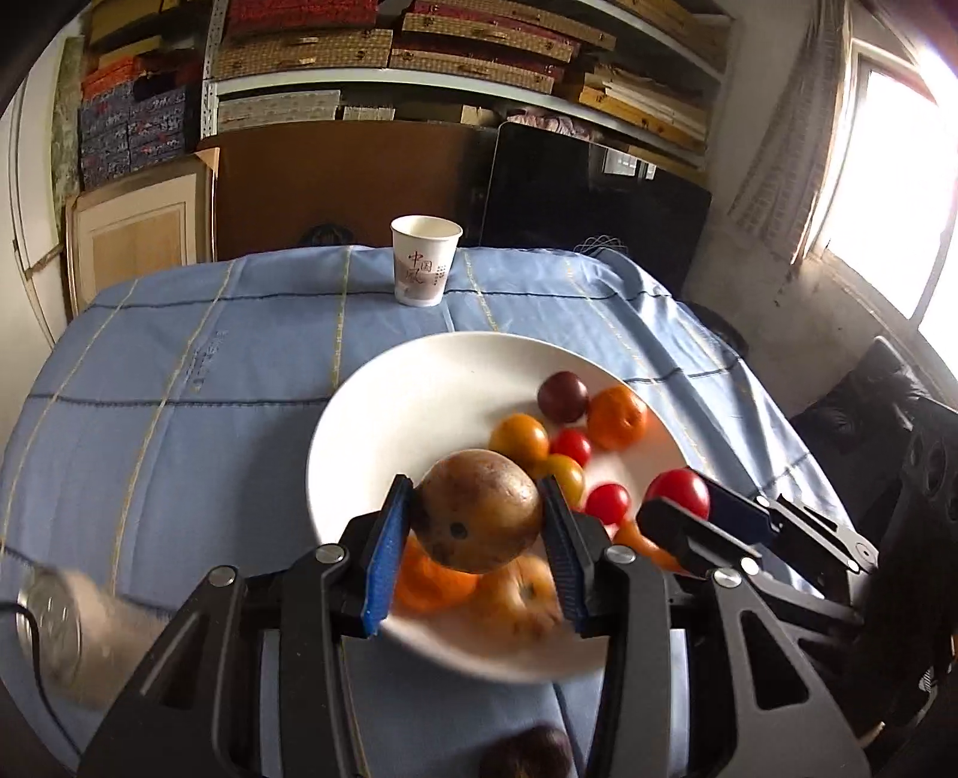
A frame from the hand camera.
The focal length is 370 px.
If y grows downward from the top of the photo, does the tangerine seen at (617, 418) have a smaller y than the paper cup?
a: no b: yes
a
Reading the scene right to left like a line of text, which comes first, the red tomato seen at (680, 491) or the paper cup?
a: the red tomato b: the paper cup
a
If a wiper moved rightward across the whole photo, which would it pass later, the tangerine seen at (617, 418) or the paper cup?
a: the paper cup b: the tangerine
b
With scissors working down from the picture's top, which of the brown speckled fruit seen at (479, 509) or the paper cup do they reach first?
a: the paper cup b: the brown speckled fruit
a
